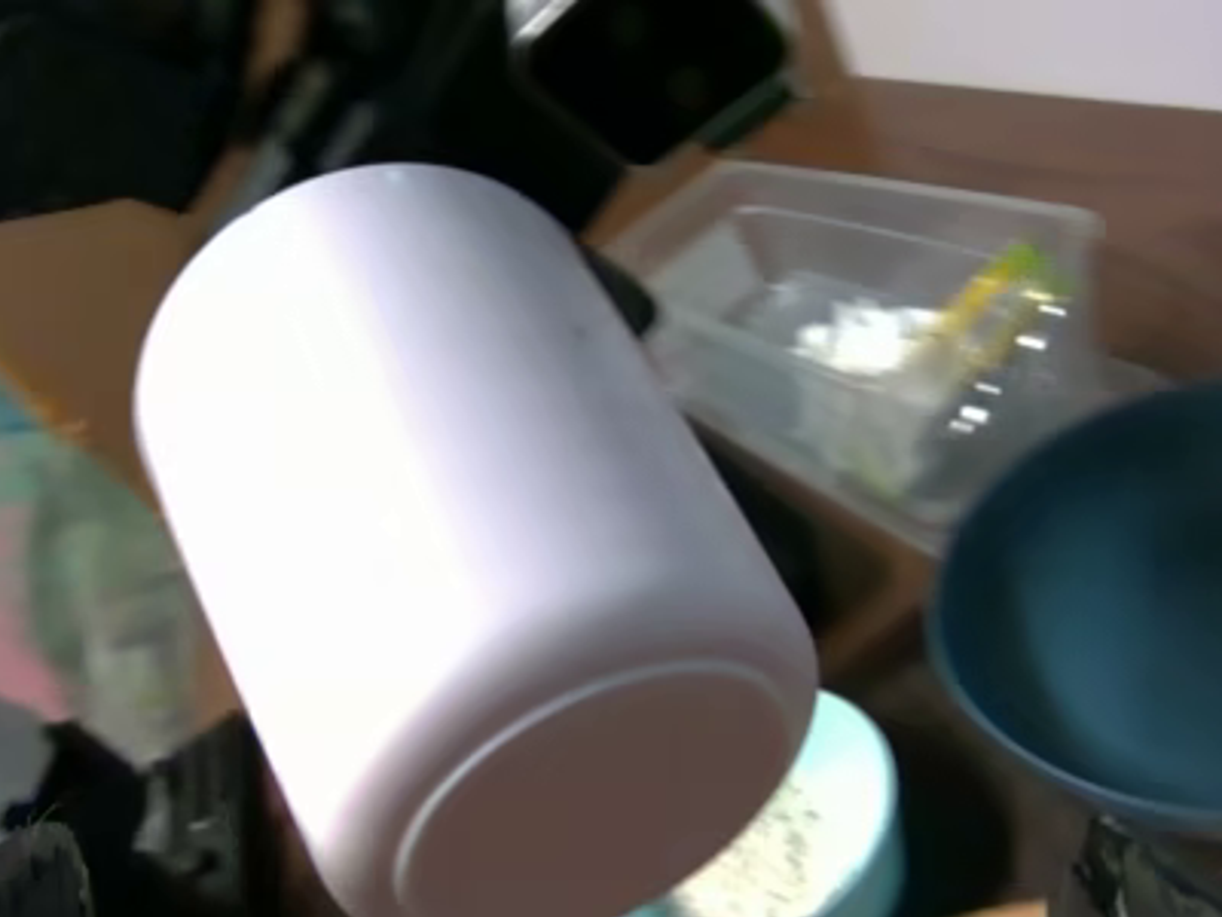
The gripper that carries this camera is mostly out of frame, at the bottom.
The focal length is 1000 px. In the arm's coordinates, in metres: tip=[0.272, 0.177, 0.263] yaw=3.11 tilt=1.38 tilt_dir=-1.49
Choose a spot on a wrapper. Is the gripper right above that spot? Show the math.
Wrapper: at (982, 294)
Where the gripper would land: below the picture
Gap right in the picture ≈ 0.116 m
Gap up in the picture ≈ 0.386 m
Picture right, in the arm's axes = (cos(yaw), sin(yaw)) = (cos(3.11), sin(3.11)) = (-1.000, 0.032)
Picture up, in the arm's axes = (-sin(yaw), cos(yaw)) = (-0.032, -1.000)
Move = gap right · picture right + gap up · picture up = 0.116 · (-1.000, 0.032) + 0.386 · (-0.032, -1.000) = (-0.128, -0.382) m
Goal = tip + move = (0.272, 0.177) + (-0.128, -0.382) = (0.144, -0.205) m
Distance to move = √((-0.128)² + (-0.382)²) = 0.403 m
Lined up (within 0.02 m)? 0.403 ≥ 0.02, so no
